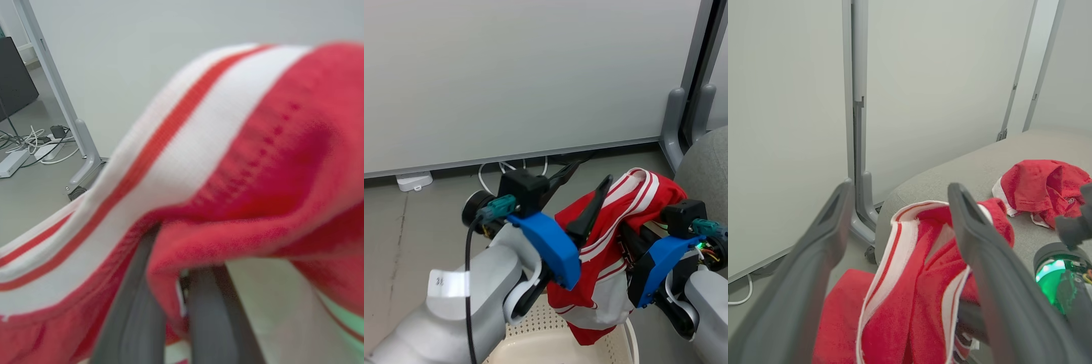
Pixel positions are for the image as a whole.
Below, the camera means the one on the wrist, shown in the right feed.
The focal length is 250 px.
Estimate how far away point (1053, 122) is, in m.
1.38
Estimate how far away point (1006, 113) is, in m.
1.56
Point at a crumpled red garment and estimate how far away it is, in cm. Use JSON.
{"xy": [1042, 187], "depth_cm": 43.9}
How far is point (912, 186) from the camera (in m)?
0.62
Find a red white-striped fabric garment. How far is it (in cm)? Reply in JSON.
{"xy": [909, 302], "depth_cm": 14.7}
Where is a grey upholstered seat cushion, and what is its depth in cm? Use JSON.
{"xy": [960, 167], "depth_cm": 69.8}
